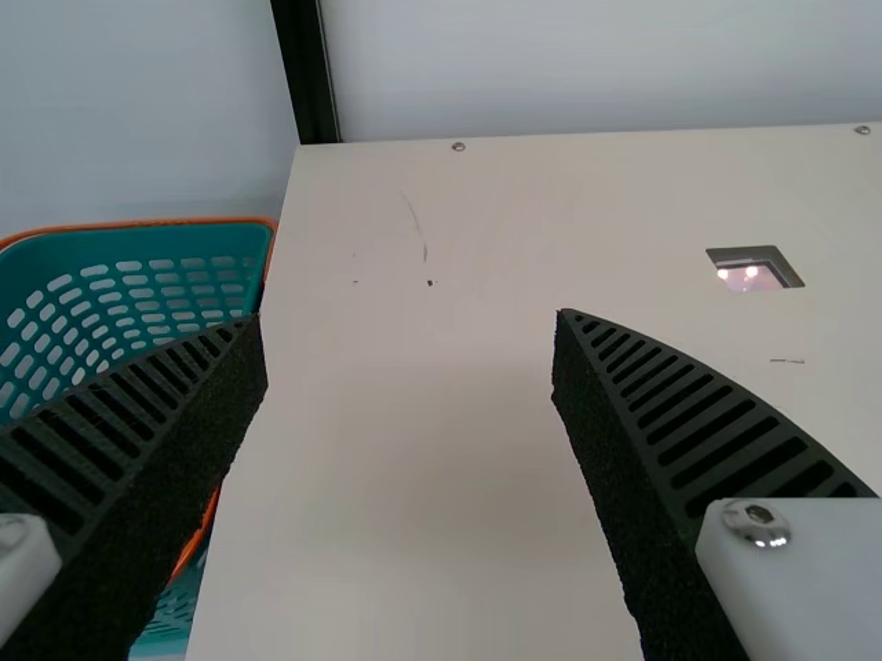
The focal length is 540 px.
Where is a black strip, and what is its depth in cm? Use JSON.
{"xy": [290, 21], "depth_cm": 48.3}
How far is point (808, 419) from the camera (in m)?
0.34
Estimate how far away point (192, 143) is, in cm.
59.7
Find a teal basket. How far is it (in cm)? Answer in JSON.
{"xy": [93, 296], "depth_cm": 57.4}
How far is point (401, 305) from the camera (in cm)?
40.6
